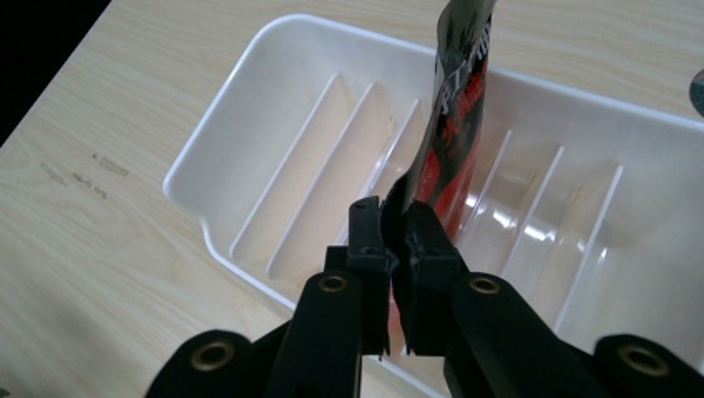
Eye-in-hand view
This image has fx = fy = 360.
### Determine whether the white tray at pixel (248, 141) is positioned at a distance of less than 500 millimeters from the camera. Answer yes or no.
yes

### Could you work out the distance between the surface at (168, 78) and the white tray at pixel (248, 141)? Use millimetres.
Close to 181 millimeters.

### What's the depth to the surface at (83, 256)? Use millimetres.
Maybe 300 millimeters.

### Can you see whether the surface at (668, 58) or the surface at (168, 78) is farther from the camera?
The surface at (168, 78) is the more distant one.

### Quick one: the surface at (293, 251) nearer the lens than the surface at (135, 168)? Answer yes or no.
yes

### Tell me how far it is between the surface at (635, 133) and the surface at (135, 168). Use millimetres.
Straight line: 349 millimeters.

